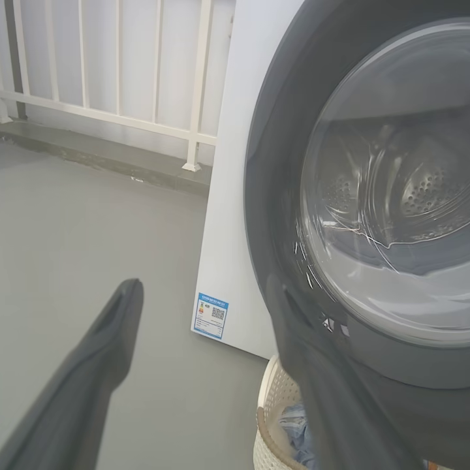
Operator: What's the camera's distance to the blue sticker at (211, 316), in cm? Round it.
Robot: approximately 66 cm
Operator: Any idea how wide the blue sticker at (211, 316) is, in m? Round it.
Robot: approximately 0.07 m
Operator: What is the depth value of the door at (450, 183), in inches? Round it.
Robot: approximately 18 in
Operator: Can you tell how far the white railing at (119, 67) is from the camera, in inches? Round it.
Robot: approximately 48 in
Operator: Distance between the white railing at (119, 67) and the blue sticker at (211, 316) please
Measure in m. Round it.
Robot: approximately 1.02 m
